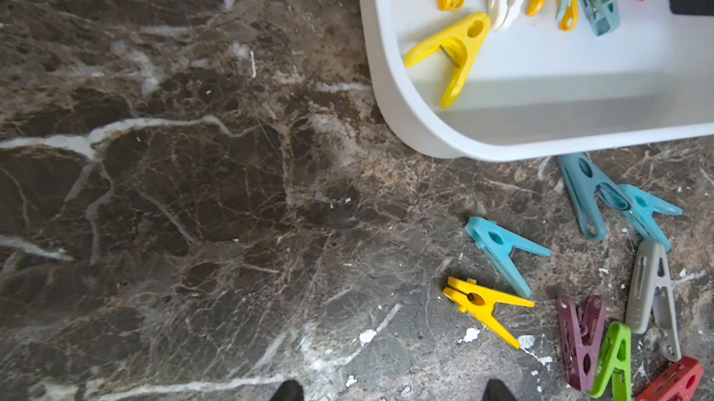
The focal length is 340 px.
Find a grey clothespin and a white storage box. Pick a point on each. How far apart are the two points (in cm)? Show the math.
Grey clothespin: pixel (649, 297), depth: about 22.6 cm
White storage box: pixel (677, 77), depth: about 24.2 cm
Gap in the image plane: about 14.5 cm
Depth gap = 24.2 - 22.6 = 1.6 cm
Straight-line distance = sqrt(gap in the image plane^2 + depth gap^2) = sqrt(14.5^2 + 1.6^2) = 14.6 cm
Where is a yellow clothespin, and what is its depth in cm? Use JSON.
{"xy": [475, 299], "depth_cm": 20.0}
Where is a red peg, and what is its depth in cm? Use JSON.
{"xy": [670, 393], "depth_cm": 23.2}
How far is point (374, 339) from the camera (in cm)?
18.7
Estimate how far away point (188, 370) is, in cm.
16.2
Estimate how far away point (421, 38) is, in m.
0.20
